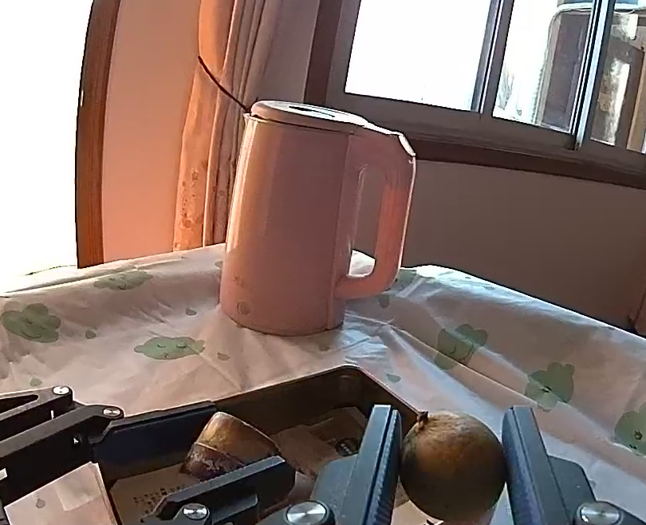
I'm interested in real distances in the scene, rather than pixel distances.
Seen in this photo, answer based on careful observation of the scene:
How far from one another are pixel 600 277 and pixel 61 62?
209.7 centimetres

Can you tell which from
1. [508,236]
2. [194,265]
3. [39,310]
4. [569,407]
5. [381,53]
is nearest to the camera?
[569,407]

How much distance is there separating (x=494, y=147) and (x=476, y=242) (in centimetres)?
32.1

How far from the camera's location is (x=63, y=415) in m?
0.160

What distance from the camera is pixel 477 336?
17.54 inches

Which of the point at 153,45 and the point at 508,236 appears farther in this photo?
the point at 508,236

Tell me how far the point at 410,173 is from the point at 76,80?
0.911 m

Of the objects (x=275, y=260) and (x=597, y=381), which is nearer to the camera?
(x=597, y=381)

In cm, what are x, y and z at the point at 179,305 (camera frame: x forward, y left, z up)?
(51.4, 15.8, -4.4)

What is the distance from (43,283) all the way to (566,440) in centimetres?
52.3

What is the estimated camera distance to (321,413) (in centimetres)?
35.3

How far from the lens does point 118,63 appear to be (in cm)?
96.2

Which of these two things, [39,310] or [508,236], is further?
[508,236]

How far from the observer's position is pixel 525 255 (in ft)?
5.401

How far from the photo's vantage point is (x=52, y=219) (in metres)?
1.055

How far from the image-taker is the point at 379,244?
0.460 metres

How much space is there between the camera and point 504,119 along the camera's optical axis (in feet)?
4.889

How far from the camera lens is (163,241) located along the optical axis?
113.0 cm

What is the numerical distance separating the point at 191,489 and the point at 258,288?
0.345 meters

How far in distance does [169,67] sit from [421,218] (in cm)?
83.5

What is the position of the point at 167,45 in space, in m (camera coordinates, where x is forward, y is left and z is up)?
(0.979, 0.370, 0.474)

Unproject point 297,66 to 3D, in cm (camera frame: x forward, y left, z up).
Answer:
(110.8, 8.0, 46.3)

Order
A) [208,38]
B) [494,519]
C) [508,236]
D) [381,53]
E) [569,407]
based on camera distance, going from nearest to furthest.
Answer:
[494,519], [569,407], [208,38], [381,53], [508,236]
